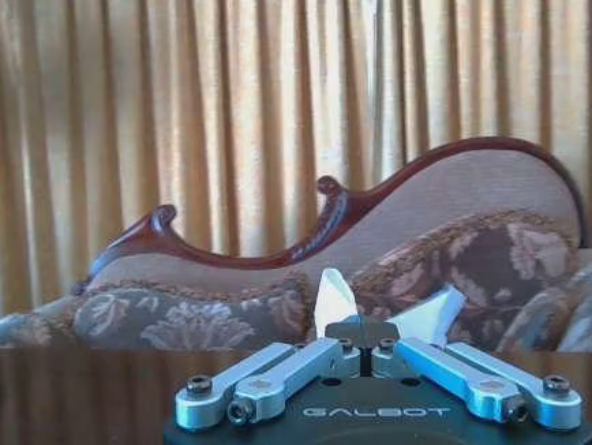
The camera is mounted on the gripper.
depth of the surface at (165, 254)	1.82 m
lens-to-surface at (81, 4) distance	2.37 m
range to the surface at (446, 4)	2.14 m
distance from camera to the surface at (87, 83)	2.41 m
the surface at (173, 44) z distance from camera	2.32 m
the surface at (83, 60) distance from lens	2.40 m
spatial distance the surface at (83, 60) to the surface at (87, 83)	0.10 m
